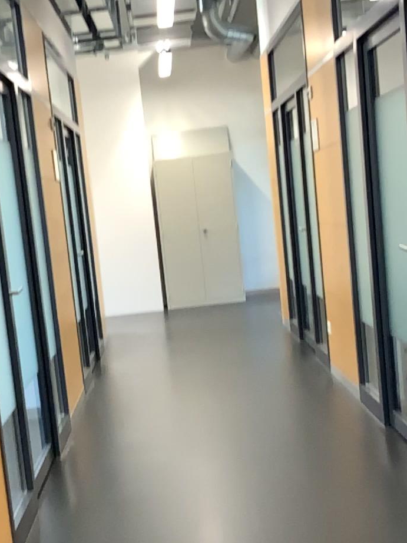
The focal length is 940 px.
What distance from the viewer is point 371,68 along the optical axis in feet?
15.5

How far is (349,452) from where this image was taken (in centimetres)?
479

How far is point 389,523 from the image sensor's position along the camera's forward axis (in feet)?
12.3

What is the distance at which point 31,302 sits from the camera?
4528 millimetres

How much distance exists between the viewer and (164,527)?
3.87 meters

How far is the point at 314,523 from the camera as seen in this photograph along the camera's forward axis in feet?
12.4

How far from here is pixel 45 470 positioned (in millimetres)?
4555

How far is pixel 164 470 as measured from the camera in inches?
184
